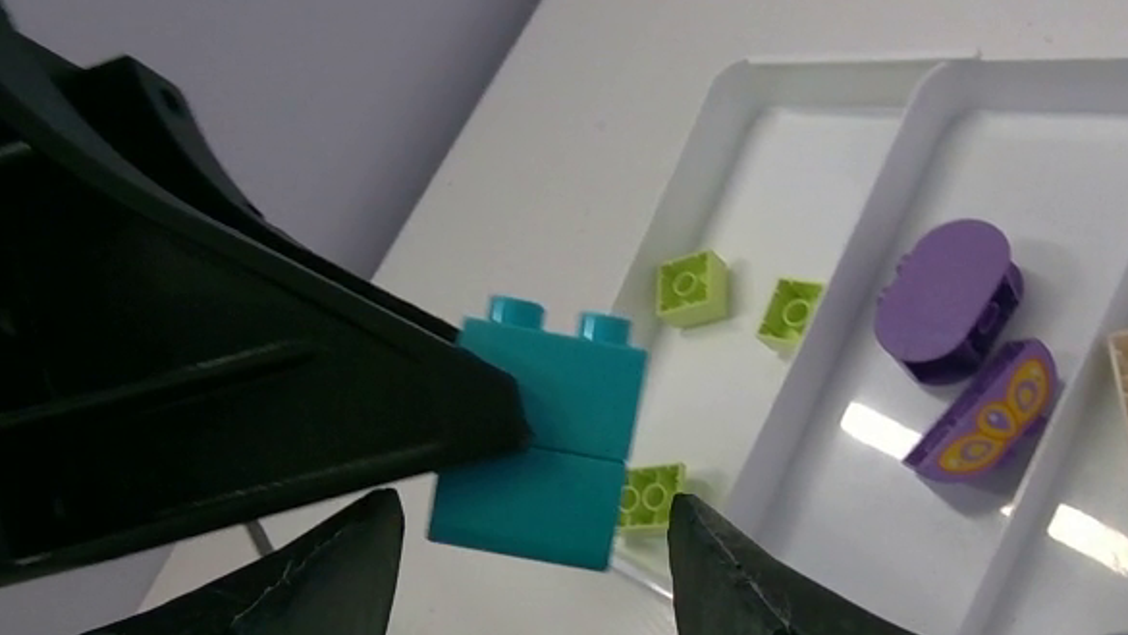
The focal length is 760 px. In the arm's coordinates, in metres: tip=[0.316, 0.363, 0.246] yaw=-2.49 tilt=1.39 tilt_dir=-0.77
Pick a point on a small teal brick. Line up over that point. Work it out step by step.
Small teal brick: at (546, 506)
Going straight down, the gripper lands at: (531, 510)
Offset right in the picture ≈ 0.015 m
Offset up in the picture ≈ -0.007 m
Picture right, in the arm's axes = (cos(yaw), sin(yaw)) = (cos(-2.49), sin(-2.49)) = (-0.795, -0.606)
Picture up, in the arm's axes = (-sin(yaw), cos(yaw)) = (0.606, -0.795)
Move = offset right * picture right + offset up * picture up = 0.015 * (-0.795, -0.606) + (-0.007) * (0.606, -0.795) = (-0.016, -0.004) m
New position = tip + move = (0.316, 0.363) + (-0.016, -0.004) = (0.300, 0.359) m
Distance to move = sqrt((-0.016)^2 + (-0.004)^2) = 0.016 m
Already lined up (within 0.02 m)? 0.016 < 0.02, so yes
